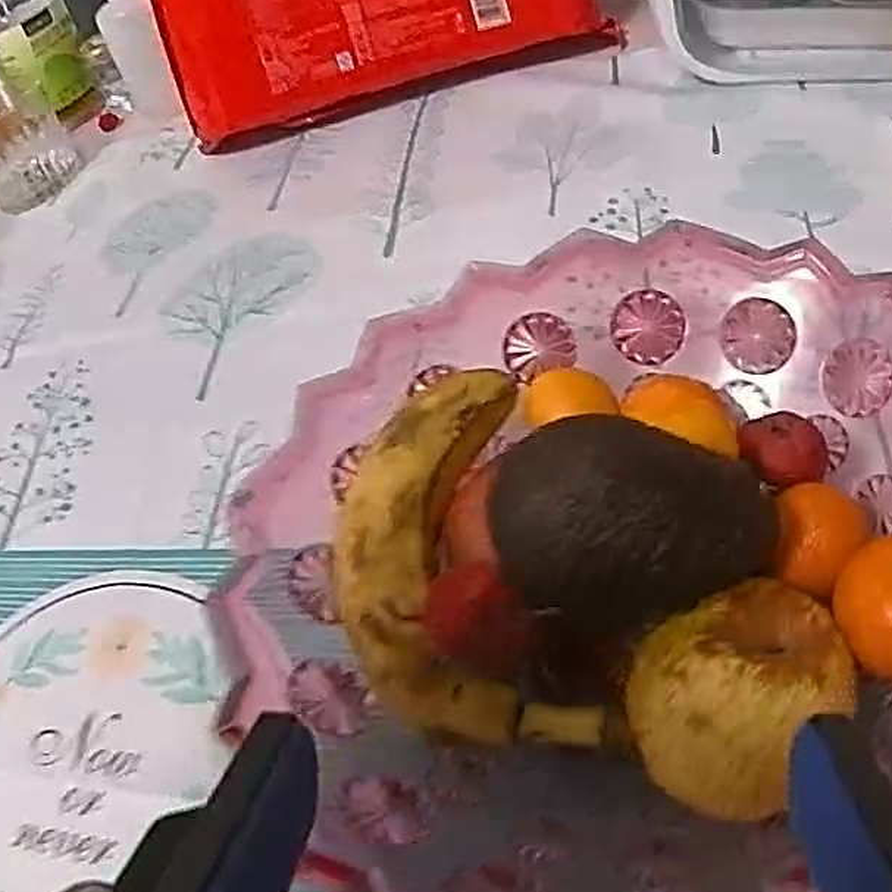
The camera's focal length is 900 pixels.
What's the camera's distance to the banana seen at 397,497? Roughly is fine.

0.29 m.

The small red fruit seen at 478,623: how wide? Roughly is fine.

0.03 m.

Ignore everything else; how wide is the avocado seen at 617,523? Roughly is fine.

0.07 m.

